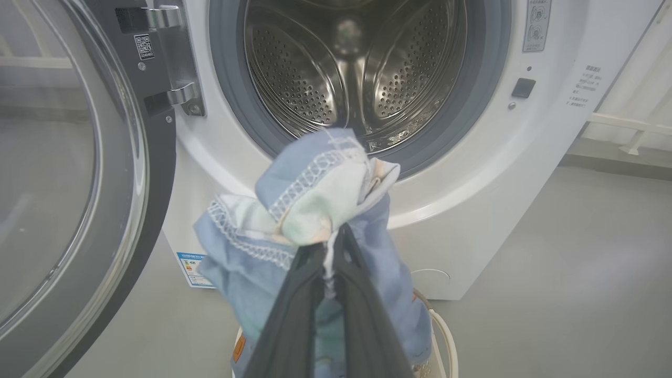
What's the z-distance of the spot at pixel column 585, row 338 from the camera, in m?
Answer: 0.512
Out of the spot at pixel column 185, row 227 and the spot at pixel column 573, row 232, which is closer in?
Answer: spot at pixel column 185, row 227
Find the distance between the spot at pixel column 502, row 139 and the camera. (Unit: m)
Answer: 0.336
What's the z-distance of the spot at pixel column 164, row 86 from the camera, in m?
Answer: 0.252
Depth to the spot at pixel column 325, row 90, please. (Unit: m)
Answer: 0.600
